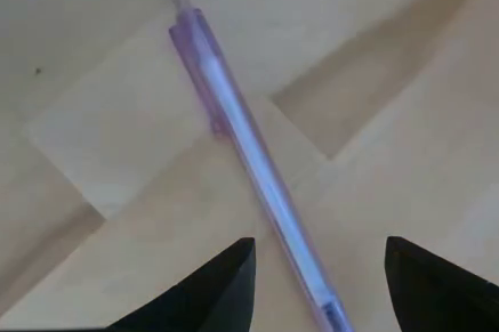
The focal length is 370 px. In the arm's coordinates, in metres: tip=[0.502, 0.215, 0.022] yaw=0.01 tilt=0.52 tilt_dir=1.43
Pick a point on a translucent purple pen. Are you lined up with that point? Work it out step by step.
Translucent purple pen: pixel (262, 194)
Spot straight below the gripper: (316, 251)
Gap right in the image ≈ -0.019 m
Gap up in the image ≈ 0.019 m
Image right, in the arm's axes = (cos(yaw), sin(yaw)) = (cos(0.01), sin(0.01)) = (1.000, 0.010)
Image up, in the arm's axes = (-sin(yaw), cos(yaw)) = (-0.010, 1.000)
Move = gap right × image right + gap up × image up = -0.019 × (1.000, 0.010) + 0.019 × (-0.010, 1.000) = (-0.019, 0.019) m
Goal = tip + move = (0.502, 0.215) + (-0.019, 0.019) = (0.483, 0.234) m
Length of the move = √((-0.019)² + 0.019²) = 0.027 m
Lined up (within 0.02 m)? 0.027 ≥ 0.02, so no
